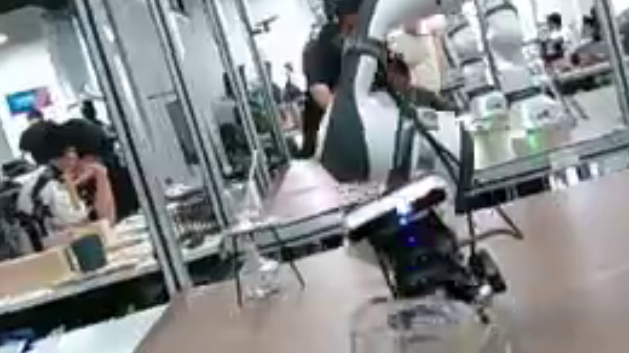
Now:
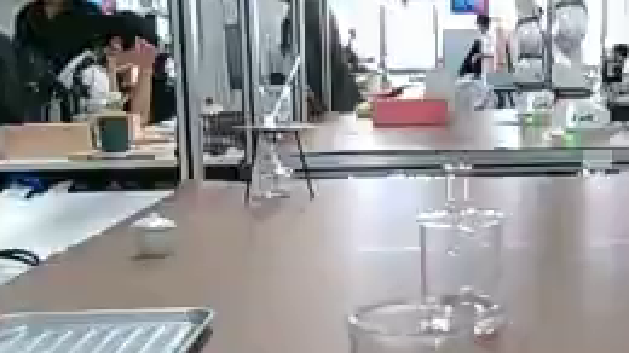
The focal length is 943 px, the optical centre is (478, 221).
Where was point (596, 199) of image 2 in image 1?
[578, 220]
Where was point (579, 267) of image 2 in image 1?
[583, 317]
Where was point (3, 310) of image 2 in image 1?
out of view
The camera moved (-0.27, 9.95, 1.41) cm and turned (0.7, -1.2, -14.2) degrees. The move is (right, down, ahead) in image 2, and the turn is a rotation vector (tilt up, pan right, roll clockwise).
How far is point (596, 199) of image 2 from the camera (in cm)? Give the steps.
Same point in image 1: (578, 220)
Lens distortion: small
Corrected for the turn = (578, 220) rotated by (-0.7, 1.2, 14.2) degrees = (594, 258)
Shift in y = 258 - 199 = 59 px
Pixels from centre = 258 - 221 = 37 px
Depth = (focal length * move down - pixels from centre * move ahead) / shift = (943 * 9.95 - 37 * 1.41) / 59 = (9382.85 - 52.17) / 59 = 9330.68 / 59 = 158.1 cm
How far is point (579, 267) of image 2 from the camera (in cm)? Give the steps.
Same point in image 1: (583, 317)
Lens distortion: small
Corrected for the turn = (583, 317) rotated by (-0.7, 1.2, 14.2) degrees = (575, 354)
Shift in y = 354 - 267 = 87 px
Pixels from centre = 354 - 221 = 133 px
Depth = (focal length * move down - pixels from centre * move ahead) / shift = (943 * 9.95 - 133 * 1.41) / 87 = (9382.85 - 187.53) / 87 = 9195.32 / 87 = 105.7 cm
